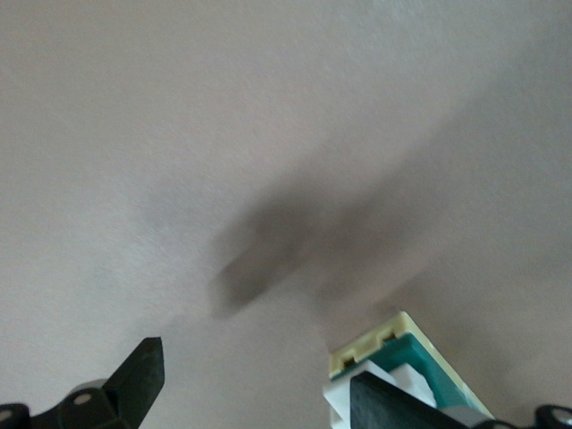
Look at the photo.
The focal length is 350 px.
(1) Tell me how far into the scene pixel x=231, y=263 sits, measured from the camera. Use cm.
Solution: Somewhere near 16.4 cm.
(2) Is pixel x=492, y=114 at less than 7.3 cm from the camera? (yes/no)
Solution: No
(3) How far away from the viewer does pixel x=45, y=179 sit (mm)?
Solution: 166 mm from the camera.
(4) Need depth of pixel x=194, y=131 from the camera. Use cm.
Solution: Looks like 14.9 cm.
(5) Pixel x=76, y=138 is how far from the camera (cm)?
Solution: It's about 15.7 cm away.
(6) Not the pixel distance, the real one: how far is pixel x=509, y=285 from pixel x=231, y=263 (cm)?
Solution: It's about 12.4 cm.
